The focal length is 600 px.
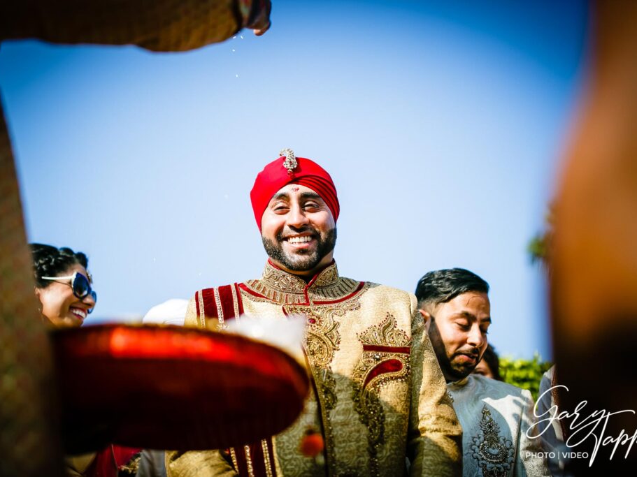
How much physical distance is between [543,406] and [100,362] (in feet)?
10.7

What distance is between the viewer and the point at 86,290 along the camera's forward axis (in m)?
3.83

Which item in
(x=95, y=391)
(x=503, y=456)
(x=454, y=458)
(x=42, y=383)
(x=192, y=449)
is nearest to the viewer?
(x=42, y=383)

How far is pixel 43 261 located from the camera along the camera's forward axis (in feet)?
12.4

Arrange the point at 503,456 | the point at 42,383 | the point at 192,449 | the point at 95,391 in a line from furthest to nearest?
the point at 503,456
the point at 192,449
the point at 95,391
the point at 42,383

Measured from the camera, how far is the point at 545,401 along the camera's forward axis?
3.91 metres

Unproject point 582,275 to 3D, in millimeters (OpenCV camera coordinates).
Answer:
(428, 60, 976)

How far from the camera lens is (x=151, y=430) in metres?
1.81

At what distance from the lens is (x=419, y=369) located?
3147 millimetres

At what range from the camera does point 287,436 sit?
9.48 feet

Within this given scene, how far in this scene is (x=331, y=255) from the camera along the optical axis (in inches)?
144

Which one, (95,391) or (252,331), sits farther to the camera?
(252,331)

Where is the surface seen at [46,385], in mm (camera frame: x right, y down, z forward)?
(-579, 312, 1258)

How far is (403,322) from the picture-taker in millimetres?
3277

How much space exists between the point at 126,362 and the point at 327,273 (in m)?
2.13

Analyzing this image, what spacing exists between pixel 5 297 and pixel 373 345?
217cm

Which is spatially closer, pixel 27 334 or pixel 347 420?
pixel 27 334

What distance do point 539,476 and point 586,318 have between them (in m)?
3.21

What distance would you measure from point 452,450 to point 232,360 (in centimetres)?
176

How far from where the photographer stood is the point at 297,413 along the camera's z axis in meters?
1.82

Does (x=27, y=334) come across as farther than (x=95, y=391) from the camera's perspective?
No

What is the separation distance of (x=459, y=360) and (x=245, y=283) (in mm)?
1552

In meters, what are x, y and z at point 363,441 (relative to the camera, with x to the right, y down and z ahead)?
(0.22, 0.98, 2.89)
